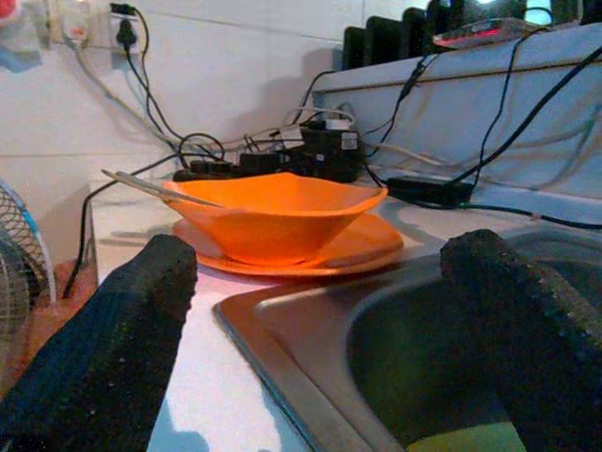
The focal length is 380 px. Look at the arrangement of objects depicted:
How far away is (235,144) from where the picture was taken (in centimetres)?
88.3

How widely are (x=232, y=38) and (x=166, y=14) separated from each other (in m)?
0.145

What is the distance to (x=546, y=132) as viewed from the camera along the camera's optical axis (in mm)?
497

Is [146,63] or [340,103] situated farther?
[340,103]

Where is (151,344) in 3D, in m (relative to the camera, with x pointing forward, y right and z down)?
(0.070, -0.028, 0.023)

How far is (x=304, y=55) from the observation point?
933mm

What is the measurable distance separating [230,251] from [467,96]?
1.552ft

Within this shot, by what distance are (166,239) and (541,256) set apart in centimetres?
41.4

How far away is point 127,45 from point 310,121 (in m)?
0.388

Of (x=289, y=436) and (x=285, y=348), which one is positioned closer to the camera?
(x=289, y=436)

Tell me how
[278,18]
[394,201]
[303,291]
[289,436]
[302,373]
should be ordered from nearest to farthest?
1. [289,436]
2. [302,373]
3. [303,291]
4. [394,201]
5. [278,18]

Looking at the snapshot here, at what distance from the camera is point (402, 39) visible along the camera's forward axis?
2.506 ft

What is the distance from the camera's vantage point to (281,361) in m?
0.206

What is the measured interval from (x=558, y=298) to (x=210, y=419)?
15.6 cm

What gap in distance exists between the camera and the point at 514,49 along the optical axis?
49.7cm

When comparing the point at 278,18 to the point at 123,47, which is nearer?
the point at 123,47

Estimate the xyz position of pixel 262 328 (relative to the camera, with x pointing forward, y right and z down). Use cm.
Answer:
(23.8, -2.5, 6.9)

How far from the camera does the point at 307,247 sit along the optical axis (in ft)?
0.981

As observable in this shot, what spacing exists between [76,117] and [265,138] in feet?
1.301

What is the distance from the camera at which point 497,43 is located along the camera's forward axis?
1.708 feet

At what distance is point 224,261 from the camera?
0.318m

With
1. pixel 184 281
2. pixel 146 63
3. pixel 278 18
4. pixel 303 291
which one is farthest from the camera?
pixel 278 18

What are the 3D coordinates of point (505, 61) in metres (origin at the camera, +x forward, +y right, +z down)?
(0.516, 0.279, -0.218)
